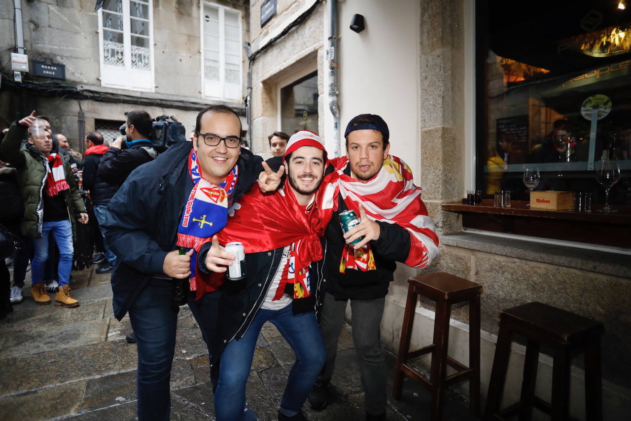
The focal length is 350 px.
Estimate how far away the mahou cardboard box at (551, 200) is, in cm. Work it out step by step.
Endpoints: (529, 200), (573, 201)
Actual size ≈ 31.4 cm
Apparent size = √((573 − 529)² + (201 − 200)²) = 44 px
Depth = focal length × actual size / apparent size = 350 × 31.4 / 44 = 249.8 cm
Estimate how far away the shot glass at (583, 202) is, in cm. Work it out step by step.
Endpoints: (582, 192), (582, 212)
Actual size ≈ 13.5 cm
Apparent size = 212 − 192 = 20 px
Depth = focal length × actual size / apparent size = 350 × 13.5 / 20 = 236.2 cm
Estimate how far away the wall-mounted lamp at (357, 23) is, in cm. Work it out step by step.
Endpoints: (358, 13), (358, 33)
Actual size ≈ 21.8 cm
Apparent size = 33 − 13 = 20 px
Depth = focal length × actual size / apparent size = 350 × 21.8 / 20 = 381.5 cm
